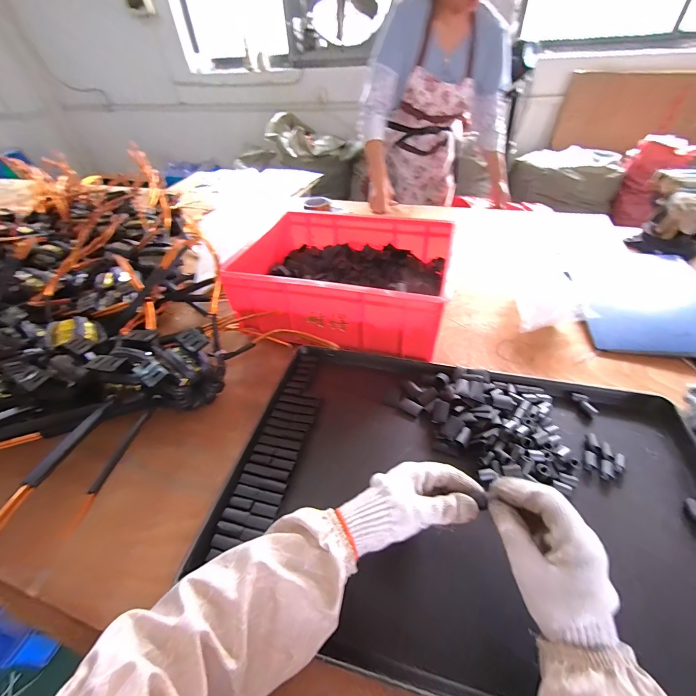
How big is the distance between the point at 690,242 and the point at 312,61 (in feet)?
8.10

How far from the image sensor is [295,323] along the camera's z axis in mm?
595

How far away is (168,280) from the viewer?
740 millimetres

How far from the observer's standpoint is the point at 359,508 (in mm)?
325

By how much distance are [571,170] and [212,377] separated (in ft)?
7.39

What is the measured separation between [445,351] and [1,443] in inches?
27.15

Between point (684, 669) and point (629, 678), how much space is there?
0.18 meters

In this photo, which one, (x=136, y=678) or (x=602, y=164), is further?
(x=602, y=164)

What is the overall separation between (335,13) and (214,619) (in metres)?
2.93

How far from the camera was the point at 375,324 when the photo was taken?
546 millimetres

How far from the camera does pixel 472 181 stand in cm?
189.5

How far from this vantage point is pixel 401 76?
1.03 metres

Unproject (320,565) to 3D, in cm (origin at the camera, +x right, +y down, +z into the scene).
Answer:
(-2.5, 20.2, 29.9)

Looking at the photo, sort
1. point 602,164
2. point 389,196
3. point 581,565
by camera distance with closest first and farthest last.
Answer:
point 581,565 → point 389,196 → point 602,164

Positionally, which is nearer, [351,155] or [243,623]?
[243,623]

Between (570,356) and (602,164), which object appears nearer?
(570,356)

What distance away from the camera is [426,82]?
102.4 cm

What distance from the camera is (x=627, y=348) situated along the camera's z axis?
581 mm

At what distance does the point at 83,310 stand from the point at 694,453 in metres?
0.98

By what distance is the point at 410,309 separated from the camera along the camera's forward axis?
507mm

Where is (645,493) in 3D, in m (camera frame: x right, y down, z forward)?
(0.389, 0.189, 0.419)

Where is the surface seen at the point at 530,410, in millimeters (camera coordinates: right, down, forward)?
(274, 94, 483)

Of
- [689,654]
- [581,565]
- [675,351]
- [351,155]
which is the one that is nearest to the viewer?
[581,565]
